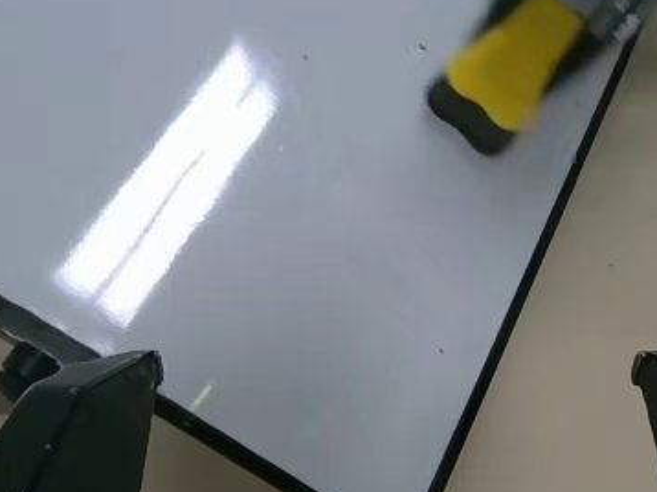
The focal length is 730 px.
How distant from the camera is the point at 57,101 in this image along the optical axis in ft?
0.666

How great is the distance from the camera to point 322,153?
0.232 metres

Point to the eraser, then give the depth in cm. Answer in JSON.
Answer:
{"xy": [511, 63], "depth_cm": 26.6}

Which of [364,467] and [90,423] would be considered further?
[364,467]

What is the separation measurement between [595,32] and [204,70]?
15.1 centimetres

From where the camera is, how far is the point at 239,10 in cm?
23.7

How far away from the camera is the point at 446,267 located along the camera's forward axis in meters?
0.235

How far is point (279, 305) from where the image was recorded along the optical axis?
0.210 meters

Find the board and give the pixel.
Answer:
(215, 145)

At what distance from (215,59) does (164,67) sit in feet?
0.055

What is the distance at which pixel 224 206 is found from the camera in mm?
213

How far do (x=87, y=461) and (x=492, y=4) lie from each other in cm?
24.9

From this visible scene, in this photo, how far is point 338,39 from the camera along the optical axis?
0.817 feet

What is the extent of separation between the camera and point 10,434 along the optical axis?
0.228ft

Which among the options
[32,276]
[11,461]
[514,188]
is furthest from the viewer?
[514,188]

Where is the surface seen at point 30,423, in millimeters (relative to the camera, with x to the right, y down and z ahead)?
(-29, 18, 71)

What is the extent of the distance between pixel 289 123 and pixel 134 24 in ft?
0.174

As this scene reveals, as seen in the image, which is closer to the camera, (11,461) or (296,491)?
(11,461)

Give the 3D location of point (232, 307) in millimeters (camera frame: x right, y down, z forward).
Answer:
(-27, 18, 204)
